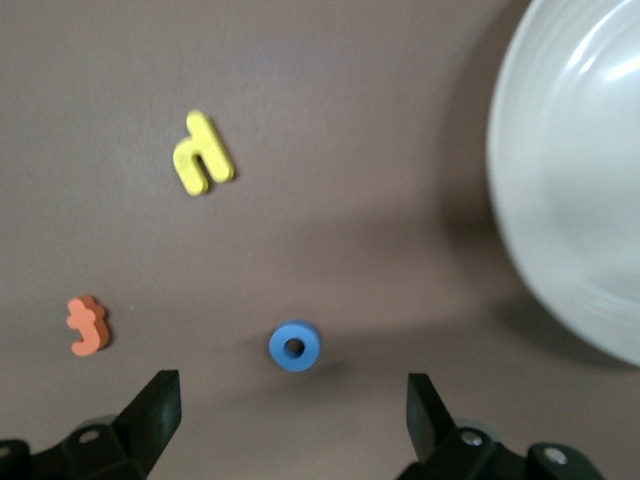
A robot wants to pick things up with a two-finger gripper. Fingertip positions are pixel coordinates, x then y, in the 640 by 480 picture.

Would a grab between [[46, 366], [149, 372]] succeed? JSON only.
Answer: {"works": false, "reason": "misses"}

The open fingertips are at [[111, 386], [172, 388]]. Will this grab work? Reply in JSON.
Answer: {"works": false, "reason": "misses"}

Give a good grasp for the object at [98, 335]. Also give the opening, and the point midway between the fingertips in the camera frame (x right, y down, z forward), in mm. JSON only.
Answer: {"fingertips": [[57, 321], [126, 323]], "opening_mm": 40, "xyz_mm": [-125, 44, 208]}

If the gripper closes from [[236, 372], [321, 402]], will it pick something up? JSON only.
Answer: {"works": false, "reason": "misses"}

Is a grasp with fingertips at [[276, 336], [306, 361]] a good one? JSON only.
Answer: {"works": false, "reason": "too_narrow"}

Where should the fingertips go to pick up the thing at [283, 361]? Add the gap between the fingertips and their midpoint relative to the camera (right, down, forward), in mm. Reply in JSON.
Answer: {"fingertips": [[252, 326], [339, 359]], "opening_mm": 48, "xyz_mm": [-14, 52, 199]}

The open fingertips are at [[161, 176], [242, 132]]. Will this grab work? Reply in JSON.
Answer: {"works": true}

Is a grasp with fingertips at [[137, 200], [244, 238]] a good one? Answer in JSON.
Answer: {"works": false, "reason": "misses"}

